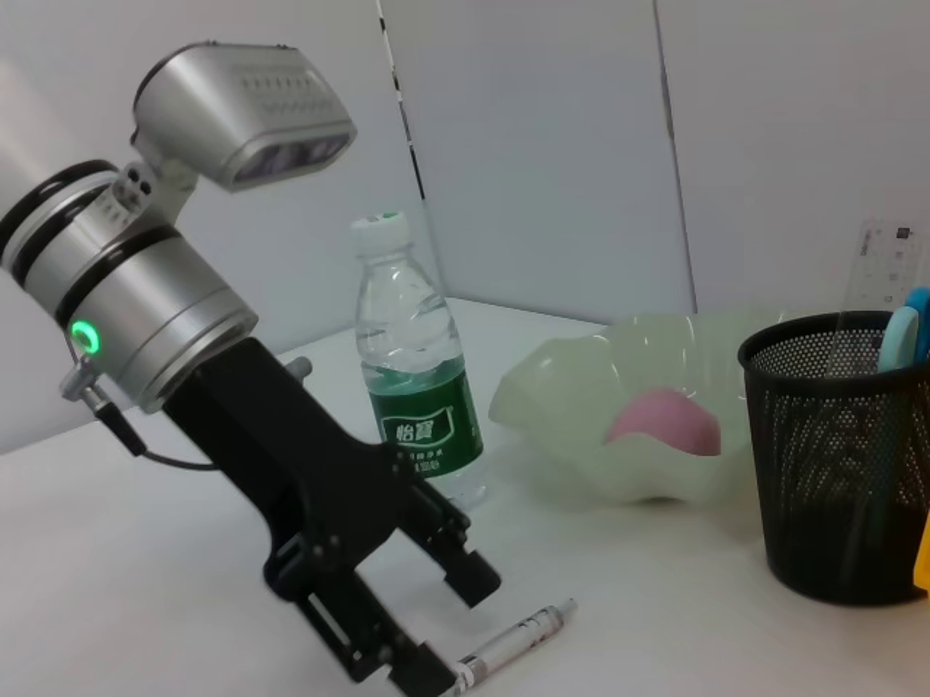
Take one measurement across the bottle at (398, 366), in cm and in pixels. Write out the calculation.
Real size ≈ 5.7 cm
Opposite edges: (363, 375), (461, 353)
Apparent size = √((461 - 363)² + (375 - 353)²) = 100 px
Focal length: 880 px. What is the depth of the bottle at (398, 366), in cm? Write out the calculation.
Depth = focal length × real size / apparent size = 880 × 5.7 / 100 = 50.2 cm
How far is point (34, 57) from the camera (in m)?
0.786
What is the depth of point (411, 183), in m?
1.001
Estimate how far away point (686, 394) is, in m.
0.583
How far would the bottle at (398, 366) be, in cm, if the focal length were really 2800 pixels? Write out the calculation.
Depth = focal length × real size / apparent size = 2800 × 5.7 / 100 = 159.6 cm
